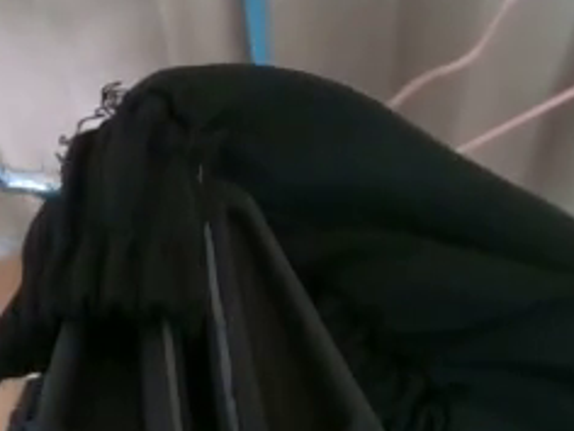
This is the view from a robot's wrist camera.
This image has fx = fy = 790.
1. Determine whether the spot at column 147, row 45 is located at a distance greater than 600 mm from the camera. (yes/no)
yes
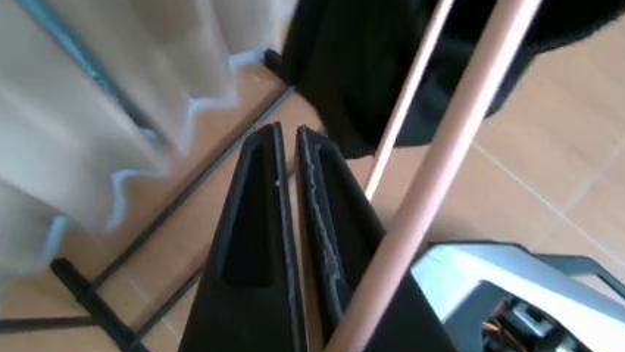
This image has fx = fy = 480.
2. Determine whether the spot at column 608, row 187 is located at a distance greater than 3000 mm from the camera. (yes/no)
no
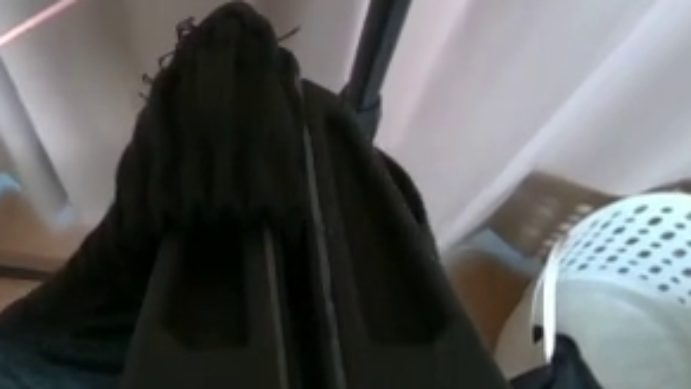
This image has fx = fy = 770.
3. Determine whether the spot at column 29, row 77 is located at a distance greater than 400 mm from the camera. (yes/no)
yes
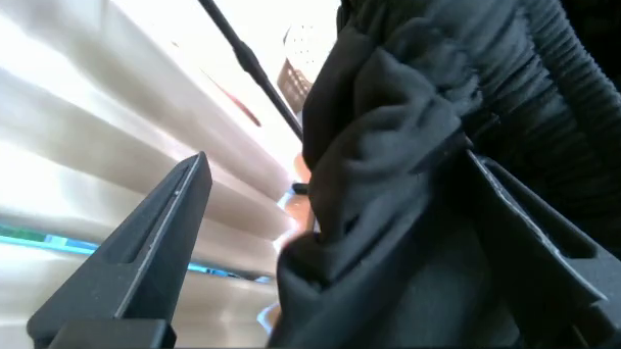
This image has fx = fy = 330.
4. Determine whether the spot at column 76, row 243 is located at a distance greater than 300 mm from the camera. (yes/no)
yes
